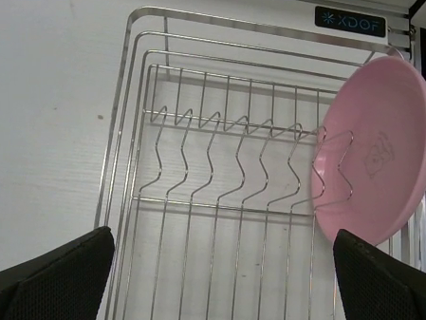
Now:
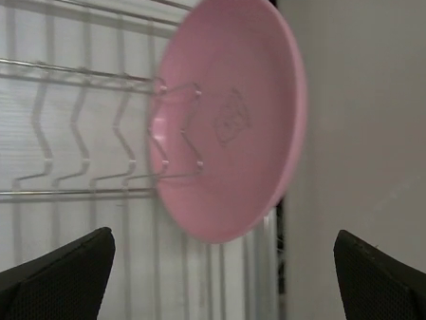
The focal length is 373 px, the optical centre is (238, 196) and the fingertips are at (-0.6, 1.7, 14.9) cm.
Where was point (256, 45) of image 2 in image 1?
[398, 96]
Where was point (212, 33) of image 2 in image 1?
[363, 92]
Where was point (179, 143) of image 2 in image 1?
[335, 177]
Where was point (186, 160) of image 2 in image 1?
[340, 189]
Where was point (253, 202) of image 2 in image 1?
[390, 218]
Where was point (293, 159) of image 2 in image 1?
[421, 179]
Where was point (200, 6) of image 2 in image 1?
[354, 75]
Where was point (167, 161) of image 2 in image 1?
[324, 187]
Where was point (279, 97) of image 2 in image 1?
[415, 130]
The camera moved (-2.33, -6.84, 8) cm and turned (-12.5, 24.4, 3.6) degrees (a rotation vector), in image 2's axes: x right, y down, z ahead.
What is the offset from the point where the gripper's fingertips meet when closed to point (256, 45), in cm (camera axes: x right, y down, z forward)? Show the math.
Same point in image 1: (398, 96)
Lens distortion: small
Corrected for the turn = (398, 96) rotated by (12.5, -24.4, -3.6) degrees = (227, 8)
Disparity in y = 8 − 45 = -37 px
Pixels from centre = 8 − 196 = -188 px
Depth = (focal length × move down − pixels from centre × move ahead) / disparity = (373 × (-6.84) − (-188) × 8) / (-37) = (-2551.32 − (-1504)) / (-37) = -1047.32 / (-37) = 28.3 cm
Right of the camera = (x − centre x) × depth / focal length = (256 − 238) × 28.3 / 373 = 1.4 cm
Down from the camera = (y − centre y) × depth / focal length = (45 − 196) × 28.3 / 373 = -11.5 cm
Offset = (right, down, depth) − fingertips = (1.4, -11.5, 28.3) − (-0.6, 1.7, 14.9) = (2.0, -13.2, 13.4) cm
Between the fingers? no
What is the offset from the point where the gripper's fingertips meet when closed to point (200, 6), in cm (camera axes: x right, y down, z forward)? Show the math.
Same point in image 1: (354, 75)
Lens distortion: small
Corrected for the turn = (354, 75) rotated by (12.5, -24.4, -3.6) degrees = (183, -20)
Disparity in y = -20 − 6 = -26 px
Pixels from centre = -20 − 196 = -216 px
Depth = (focal length × move down − pixels from centre × move ahead) / disparity = (373 × (-6.84) − (-216) × 8) / (-26) = (-2551.32 − (-1728)) / (-26) = -823.32 / (-26) = 31.7 cm
Right of the camera ≈ -3.2 cm
Down from the camera ≈ -16.3 cm
Offset = (right, down, depth) − fingertips = (-3.2, -16.3, 31.7) − (-0.6, 1.7, 14.9) = (-2.6, -18.0, 16.8) cm
Between the fingers? no
